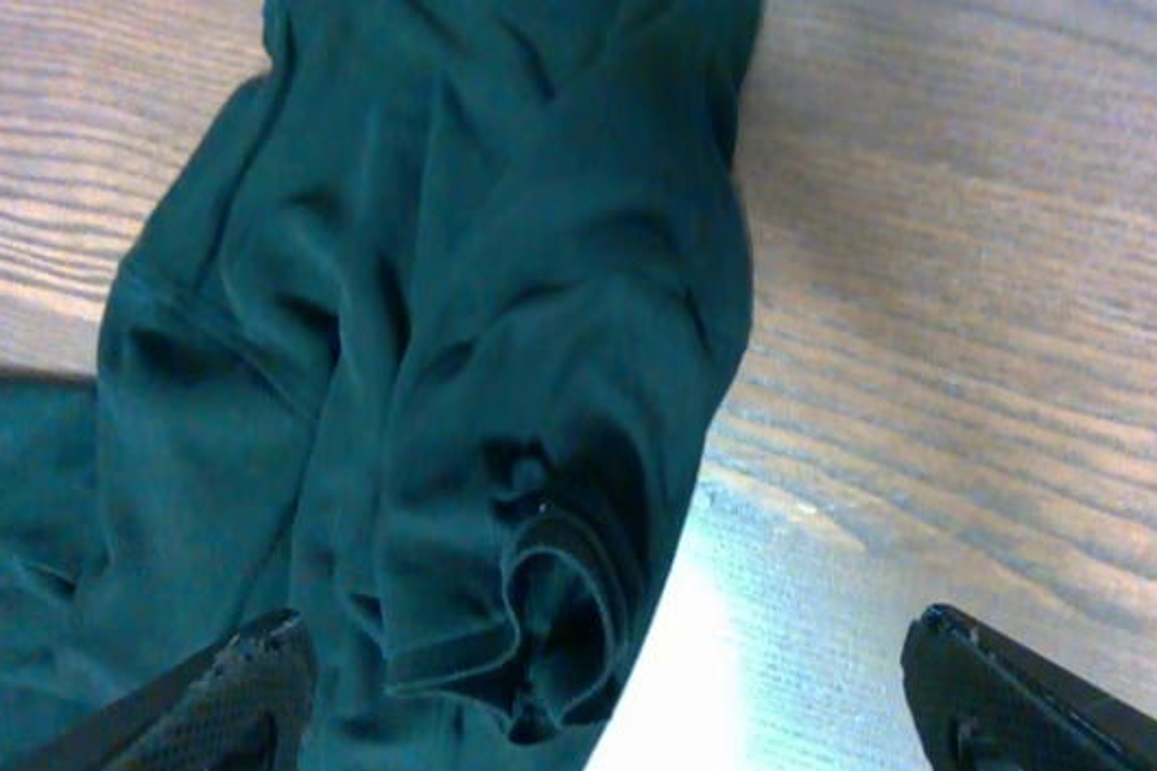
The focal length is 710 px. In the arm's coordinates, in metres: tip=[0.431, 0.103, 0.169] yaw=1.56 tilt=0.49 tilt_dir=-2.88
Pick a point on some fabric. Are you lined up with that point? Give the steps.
Fabric: pixel (376, 444)
Going straight down, the gripper lands at: (675, 494)
Error right in the picture ≈ -0.104 m
Error up in the picture ≈ 0.018 m
Picture right, in the arm's axes = (cos(yaw), sin(yaw)) = (cos(1.56), sin(1.56)) = (0.011, 1.000)
Picture up, in the arm's axes = (-sin(yaw), cos(yaw)) = (-1.000, 0.011)
Move = error right · picture right + error up · picture up = -0.104 · (0.011, 1.000) + 0.018 · (-1.000, 0.011) = (-0.019, -0.104) m
Goal = tip + move = (0.431, 0.103) + (-0.019, -0.104) = (0.412, -0.001) m
Distance to move = √((-0.019)² + (-0.104)²) = 0.106 m
Lined up (within 0.02 m)? 0.106 ≥ 0.02, so no
